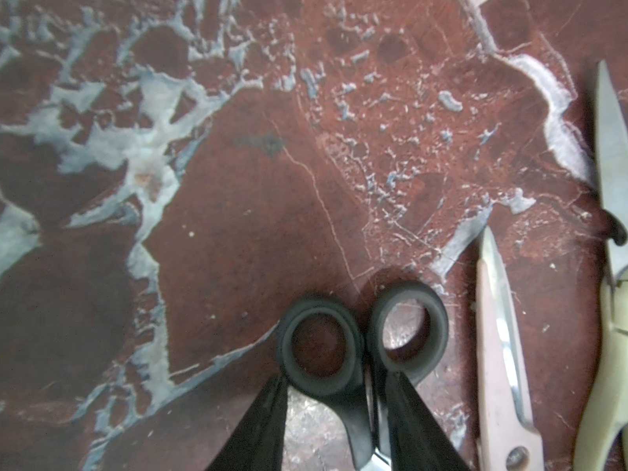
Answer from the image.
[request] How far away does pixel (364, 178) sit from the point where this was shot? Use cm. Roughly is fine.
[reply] Pixel (364, 178) sits about 10cm away.
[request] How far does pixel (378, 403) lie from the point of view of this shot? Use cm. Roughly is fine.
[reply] 10cm, roughly.
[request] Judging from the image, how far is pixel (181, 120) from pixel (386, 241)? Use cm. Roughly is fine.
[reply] That's roughly 8cm.
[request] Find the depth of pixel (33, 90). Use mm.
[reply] It's about 91mm away.
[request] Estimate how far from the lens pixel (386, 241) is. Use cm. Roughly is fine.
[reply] Close to 10cm.
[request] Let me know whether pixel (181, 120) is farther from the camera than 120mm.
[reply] No
